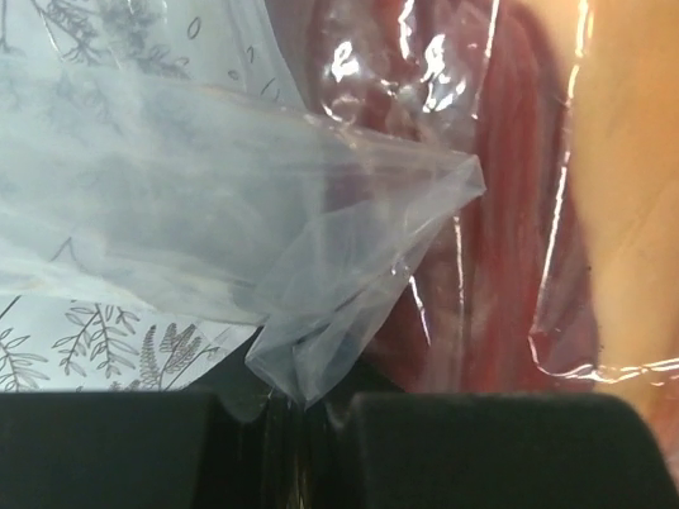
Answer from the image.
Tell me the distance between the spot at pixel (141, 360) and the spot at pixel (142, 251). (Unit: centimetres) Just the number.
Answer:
4
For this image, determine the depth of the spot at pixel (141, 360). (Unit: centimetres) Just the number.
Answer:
15
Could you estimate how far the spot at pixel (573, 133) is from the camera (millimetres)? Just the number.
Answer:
138
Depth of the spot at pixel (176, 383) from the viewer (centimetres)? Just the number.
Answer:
16
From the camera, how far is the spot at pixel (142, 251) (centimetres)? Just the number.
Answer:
13
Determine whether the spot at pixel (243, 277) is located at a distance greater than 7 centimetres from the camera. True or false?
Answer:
true
